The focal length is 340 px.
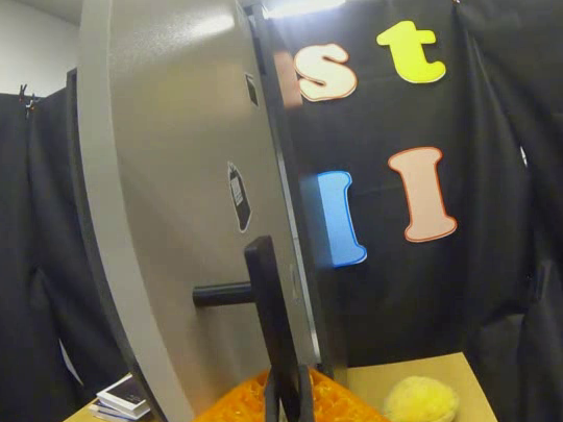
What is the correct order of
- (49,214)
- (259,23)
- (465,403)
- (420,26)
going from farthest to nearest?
1. (49,214)
2. (420,26)
3. (465,403)
4. (259,23)

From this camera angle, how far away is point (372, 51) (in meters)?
0.875

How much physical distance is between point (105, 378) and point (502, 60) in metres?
1.955

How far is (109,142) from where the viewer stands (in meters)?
0.106

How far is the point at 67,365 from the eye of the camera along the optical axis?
3.680 ft

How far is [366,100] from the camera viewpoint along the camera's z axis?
881 millimetres

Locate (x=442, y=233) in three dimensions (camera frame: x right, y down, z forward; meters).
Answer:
(0.448, 0.067, 0.857)

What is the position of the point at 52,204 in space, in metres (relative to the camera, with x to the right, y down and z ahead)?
(-0.963, -0.046, 1.177)

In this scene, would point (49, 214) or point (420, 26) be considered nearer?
point (420, 26)

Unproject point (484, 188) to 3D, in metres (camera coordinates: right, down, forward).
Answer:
(0.564, -0.081, 0.813)

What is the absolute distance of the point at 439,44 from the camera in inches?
32.78

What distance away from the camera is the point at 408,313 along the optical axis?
88.3 cm

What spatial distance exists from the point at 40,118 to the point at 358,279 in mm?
1551

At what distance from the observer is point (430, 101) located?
84.9 centimetres

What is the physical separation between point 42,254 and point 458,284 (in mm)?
1568

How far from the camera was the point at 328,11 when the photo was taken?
2.921 feet

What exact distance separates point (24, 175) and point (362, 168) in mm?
1416

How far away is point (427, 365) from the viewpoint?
77.6 cm

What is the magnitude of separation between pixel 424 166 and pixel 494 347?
2.115ft

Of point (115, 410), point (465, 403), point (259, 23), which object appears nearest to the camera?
point (259, 23)

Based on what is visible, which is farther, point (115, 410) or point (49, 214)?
point (49, 214)

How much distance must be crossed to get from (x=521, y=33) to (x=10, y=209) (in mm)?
1962
